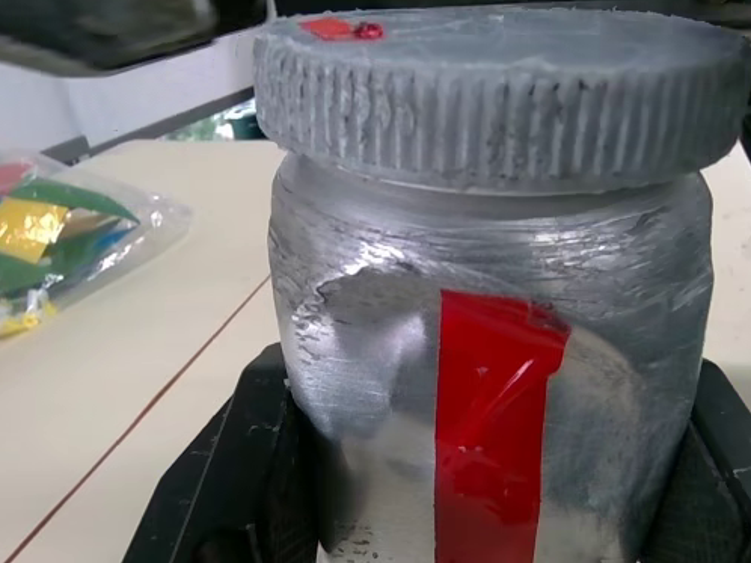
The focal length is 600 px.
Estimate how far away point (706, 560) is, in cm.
6.3
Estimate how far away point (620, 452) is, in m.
0.06
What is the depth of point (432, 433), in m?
0.06
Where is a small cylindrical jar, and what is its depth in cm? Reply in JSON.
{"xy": [492, 269], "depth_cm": 5.5}
